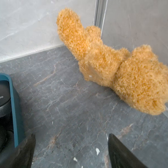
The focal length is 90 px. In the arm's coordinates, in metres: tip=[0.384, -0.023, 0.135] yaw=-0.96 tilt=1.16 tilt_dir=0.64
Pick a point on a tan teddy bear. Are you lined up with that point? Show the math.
Tan teddy bear: pixel (117, 65)
Going straight down, the gripper lands at: (76, 153)
Error right in the image ≈ 0.098 m
Error up in the image ≈ 0.144 m
Image right, in the arm's axes = (cos(yaw), sin(yaw)) = (cos(-0.96), sin(-0.96)) = (0.574, -0.819)
Image up, in the arm's axes = (-sin(yaw), cos(yaw)) = (0.819, 0.574)
Move = error right × image right + error up × image up = 0.098 × (0.574, -0.819) + 0.144 × (0.819, 0.574) = (0.174, 0.002) m
New position = tip + move = (0.384, -0.023) + (0.174, 0.002) = (0.558, -0.021) m
Distance to move = √(0.174² + 0.002²) = 0.174 m
Lined up (within 0.02 m)? 0.174 ≥ 0.02, so no
